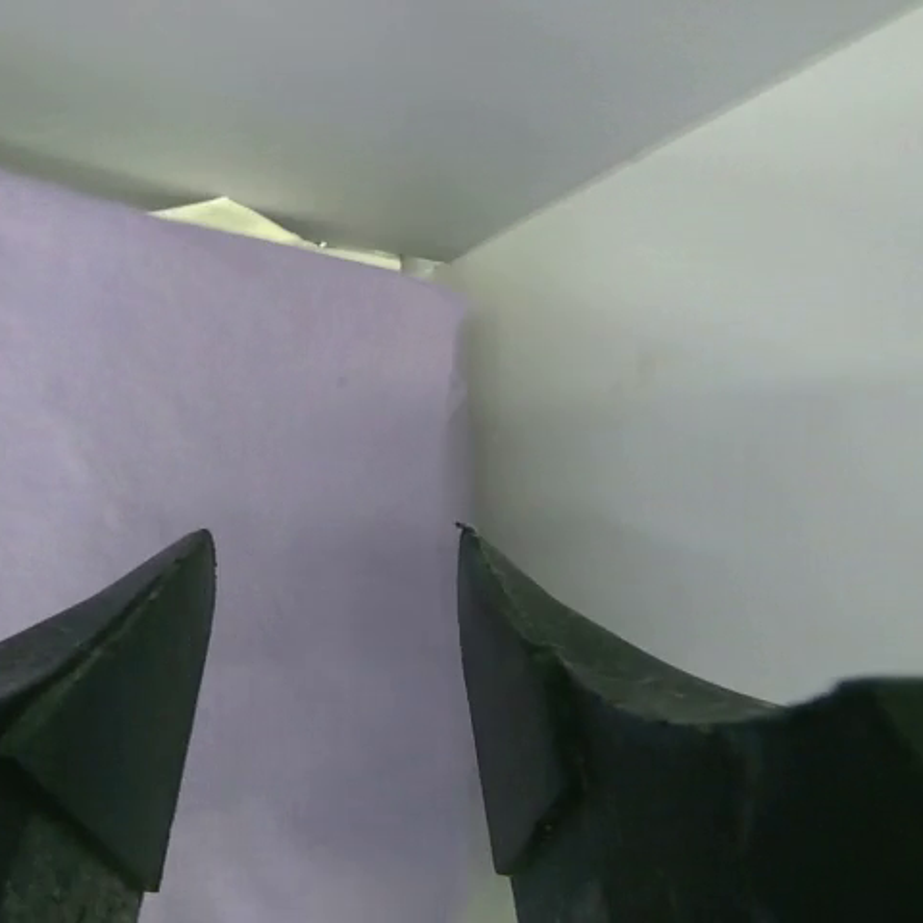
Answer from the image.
the lavender cloth near (4, 383) left-right offset	9cm to the left
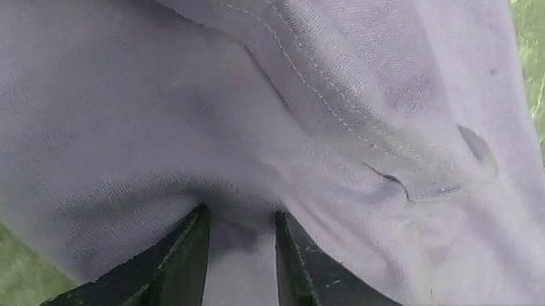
the lavender cloth near (118, 55) left-right offset	3cm to the left
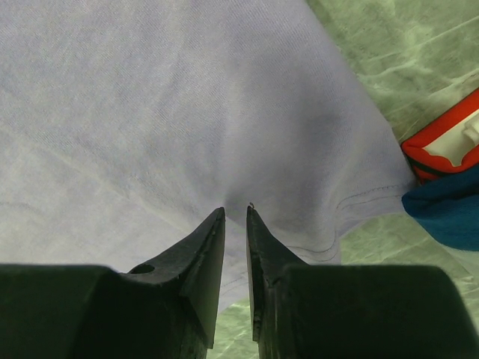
the cloth near (152, 114) left-right offset	3cm to the left
